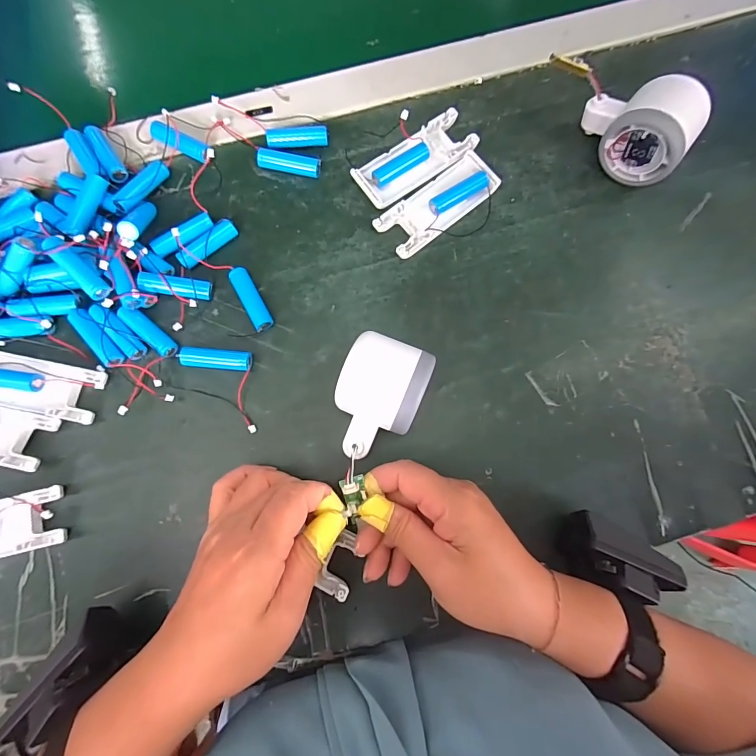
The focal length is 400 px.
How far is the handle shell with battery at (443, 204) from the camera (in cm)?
32.6
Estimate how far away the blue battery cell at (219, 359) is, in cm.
30.2
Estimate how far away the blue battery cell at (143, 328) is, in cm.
30.2
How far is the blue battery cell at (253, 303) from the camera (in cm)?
31.2
